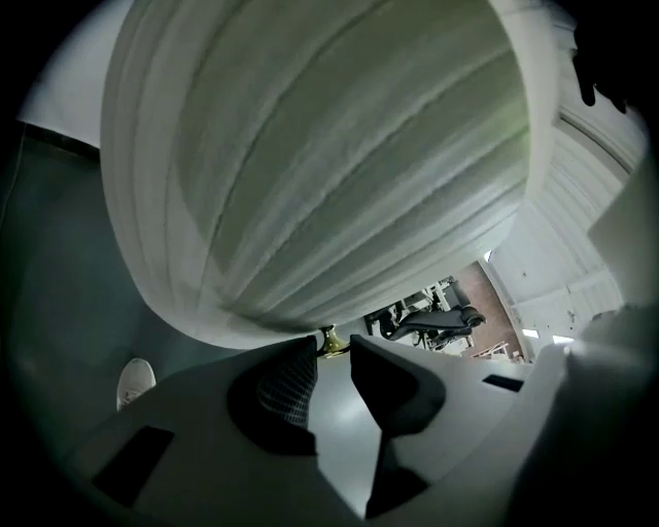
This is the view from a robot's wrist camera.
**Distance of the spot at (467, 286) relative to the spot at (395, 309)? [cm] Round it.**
~502 cm

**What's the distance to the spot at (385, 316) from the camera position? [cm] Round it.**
~114 cm

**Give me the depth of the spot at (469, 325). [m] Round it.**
~0.83 m

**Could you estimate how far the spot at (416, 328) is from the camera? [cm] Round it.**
~104 cm

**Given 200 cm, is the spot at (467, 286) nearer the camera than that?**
nope

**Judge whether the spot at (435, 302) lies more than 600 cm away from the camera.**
nope

